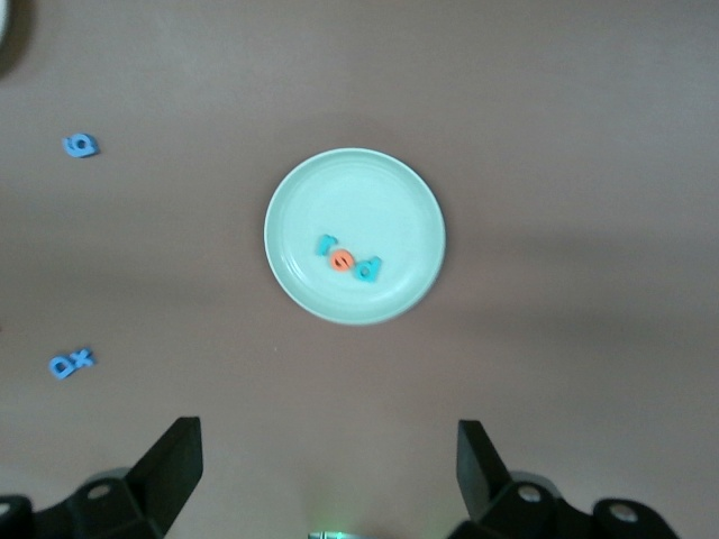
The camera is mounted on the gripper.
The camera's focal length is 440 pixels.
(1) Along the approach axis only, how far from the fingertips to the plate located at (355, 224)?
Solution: approx. 0.340 meters
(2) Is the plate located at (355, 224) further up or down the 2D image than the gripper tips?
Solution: up
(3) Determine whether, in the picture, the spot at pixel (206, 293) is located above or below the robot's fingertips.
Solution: above
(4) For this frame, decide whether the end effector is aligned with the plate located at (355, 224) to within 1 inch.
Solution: no
